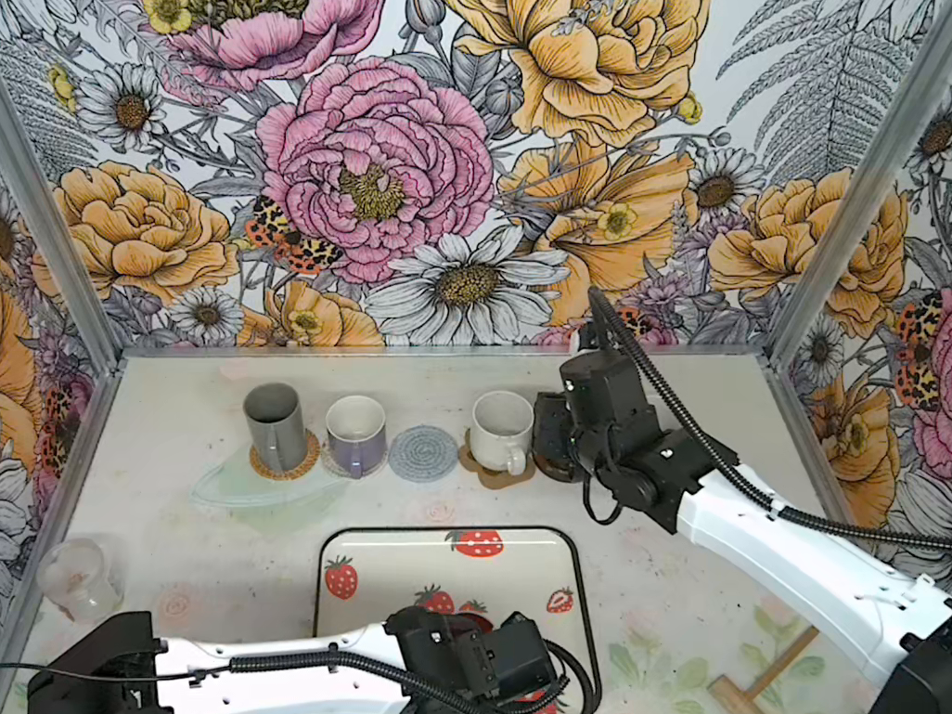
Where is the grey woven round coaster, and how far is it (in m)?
(423, 452), 1.102 m
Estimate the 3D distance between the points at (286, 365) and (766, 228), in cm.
82.1
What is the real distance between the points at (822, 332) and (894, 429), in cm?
23.5
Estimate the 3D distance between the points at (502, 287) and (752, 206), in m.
0.398
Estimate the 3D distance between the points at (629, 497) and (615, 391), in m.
0.092
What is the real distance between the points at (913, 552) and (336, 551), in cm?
79.0
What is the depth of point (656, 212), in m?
1.079
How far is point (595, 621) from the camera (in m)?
0.916
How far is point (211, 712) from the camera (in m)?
0.444
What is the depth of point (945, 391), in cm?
90.2
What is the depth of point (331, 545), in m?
0.982
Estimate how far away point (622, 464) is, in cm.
61.1
